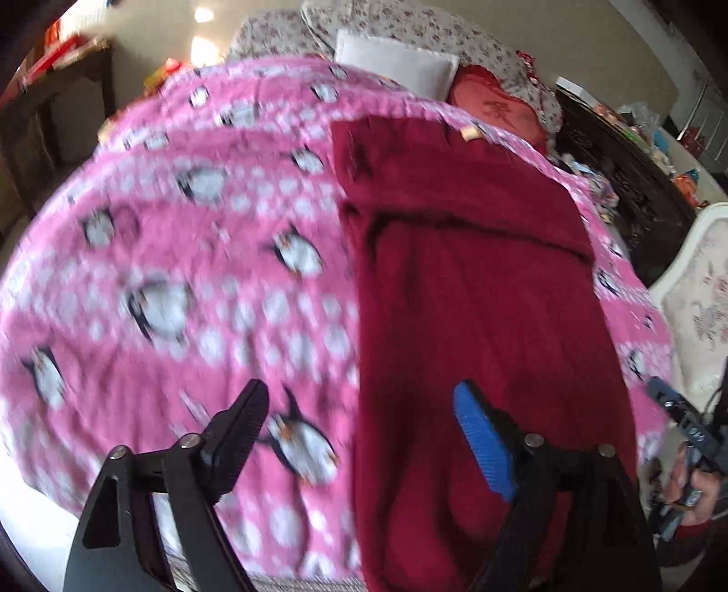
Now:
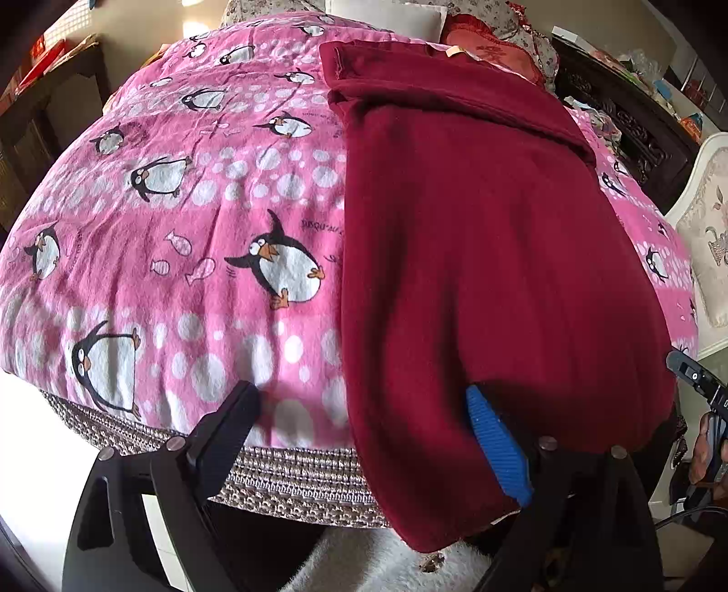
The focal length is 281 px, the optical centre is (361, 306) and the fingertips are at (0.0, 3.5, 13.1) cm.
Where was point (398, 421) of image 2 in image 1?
[401, 575]
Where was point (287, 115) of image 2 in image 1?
[294, 231]
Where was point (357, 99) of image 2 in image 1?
[370, 218]
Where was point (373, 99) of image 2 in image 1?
[386, 214]
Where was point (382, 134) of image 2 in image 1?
[394, 273]
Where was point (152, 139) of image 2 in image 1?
[146, 240]
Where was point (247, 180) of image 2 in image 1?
[256, 337]
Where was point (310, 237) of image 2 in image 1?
[325, 419]
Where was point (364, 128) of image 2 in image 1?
[375, 263]
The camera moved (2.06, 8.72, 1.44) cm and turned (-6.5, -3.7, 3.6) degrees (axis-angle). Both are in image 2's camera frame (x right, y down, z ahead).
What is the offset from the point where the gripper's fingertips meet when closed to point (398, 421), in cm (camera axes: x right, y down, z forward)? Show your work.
Same point in image 1: (401, 575)
Lens distortion: too large to triangulate
Depth ≈ 10.6 cm
Right of the camera ≈ 1.5 cm
Down from the camera ≈ 4.7 cm
Offset = (right, down, depth) - fingertips = (1.5, 4.7, 10.6) - (0.0, 3.5, 13.1) = (1.5, 1.2, -2.5) cm
Between the fingers? maybe
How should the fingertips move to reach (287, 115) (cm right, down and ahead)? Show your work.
Same point in image 1: (294, 231)
Lens distortion: too large to triangulate
Depth ≈ 20.2 cm
Right of the camera ≈ -6.6 cm
Down from the camera ≈ -17.0 cm
Offset = (right, down, depth) - fingertips = (-6.6, -17.0, 20.2) - (0.0, 3.5, 13.1) = (-6.6, -20.5, 7.1) cm
Between the fingers? no
